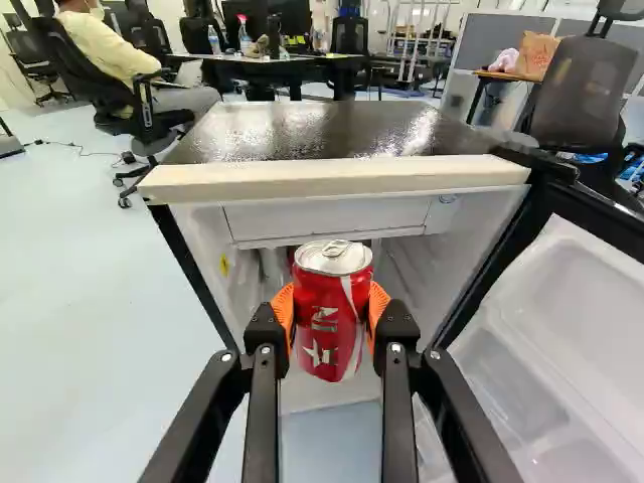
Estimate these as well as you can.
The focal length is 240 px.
[request] Find how much deeper pixel (315, 48) is than the red metal can at pixel (329, 343) in this image. Reply in plain English.
[reply] 178cm.
[request] Find how much deeper pixel (73, 120) is than pixel (204, 51) in this image. Reply in plain English.
[reply] 172cm.
[request] Find how much deeper pixel (492, 223) is than the dark-topped fridge at pixel (332, 180) in this image. Reply in plain English.
[reply] 9cm.
[request] Find how much deeper pixel (486, 97) is than pixel (517, 291) in this image. Reply in plain English.
[reply] 247cm.
[request] Is the gap between the camera and pixel (453, 246) smaller than 100cm? Return a boolean.
[reply] true
